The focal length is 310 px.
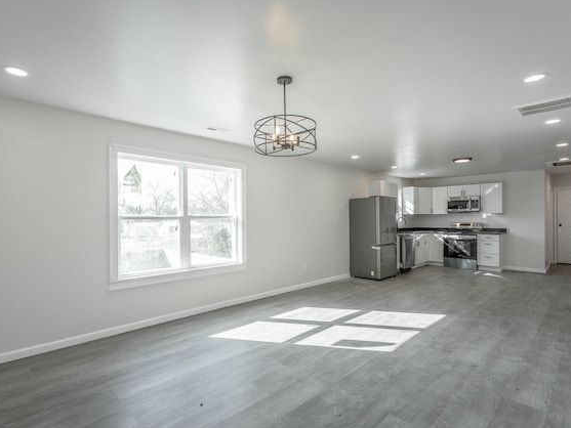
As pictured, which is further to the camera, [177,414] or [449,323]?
[449,323]

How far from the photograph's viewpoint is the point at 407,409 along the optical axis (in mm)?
2267

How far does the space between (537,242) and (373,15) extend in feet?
26.5

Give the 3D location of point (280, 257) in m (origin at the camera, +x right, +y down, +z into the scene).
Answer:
(-0.10, 0.77, 5.55)

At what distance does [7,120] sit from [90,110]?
72cm

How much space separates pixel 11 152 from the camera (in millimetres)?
2964

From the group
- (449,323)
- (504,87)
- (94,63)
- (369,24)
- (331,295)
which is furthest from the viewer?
(331,295)

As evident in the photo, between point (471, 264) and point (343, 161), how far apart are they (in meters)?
4.47

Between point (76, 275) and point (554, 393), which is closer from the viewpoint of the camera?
point (554, 393)

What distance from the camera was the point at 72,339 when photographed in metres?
3.27

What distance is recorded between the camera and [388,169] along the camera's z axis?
7586 mm

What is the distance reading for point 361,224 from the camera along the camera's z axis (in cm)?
692

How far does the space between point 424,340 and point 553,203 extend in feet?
26.2

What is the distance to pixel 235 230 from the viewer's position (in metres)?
4.94

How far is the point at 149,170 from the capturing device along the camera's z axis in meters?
4.03

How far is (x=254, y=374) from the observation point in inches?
107

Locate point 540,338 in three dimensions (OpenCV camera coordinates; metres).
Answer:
(2.81, 1.38, 3.58)

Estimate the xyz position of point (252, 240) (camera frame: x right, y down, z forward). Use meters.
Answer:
(-0.54, 0.43, 5.09)

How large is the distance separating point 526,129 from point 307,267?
3906 millimetres

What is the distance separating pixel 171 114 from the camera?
136 inches

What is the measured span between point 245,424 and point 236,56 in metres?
2.53

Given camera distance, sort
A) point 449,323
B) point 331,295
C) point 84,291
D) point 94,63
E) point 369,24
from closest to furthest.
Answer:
point 369,24, point 94,63, point 84,291, point 449,323, point 331,295
